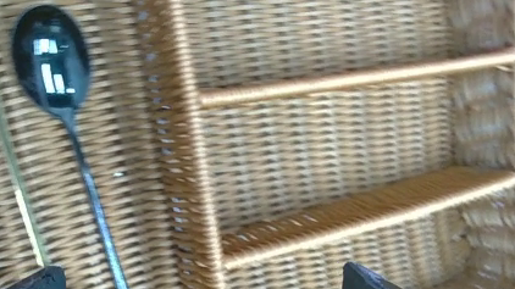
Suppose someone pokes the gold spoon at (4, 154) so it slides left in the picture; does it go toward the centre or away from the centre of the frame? Away from the centre
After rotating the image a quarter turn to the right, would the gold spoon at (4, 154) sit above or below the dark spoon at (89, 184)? Above
